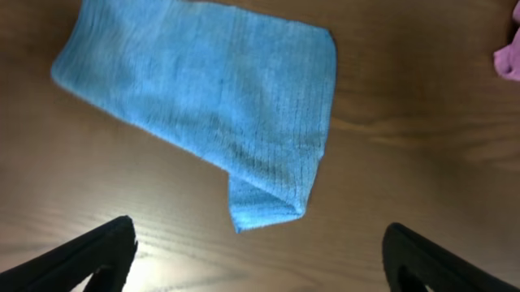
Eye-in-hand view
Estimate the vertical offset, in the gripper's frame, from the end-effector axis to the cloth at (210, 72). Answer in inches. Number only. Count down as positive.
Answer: -1.0
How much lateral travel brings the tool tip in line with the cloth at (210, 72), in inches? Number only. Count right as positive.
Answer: -2.1
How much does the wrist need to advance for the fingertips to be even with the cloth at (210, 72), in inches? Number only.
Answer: 8.6
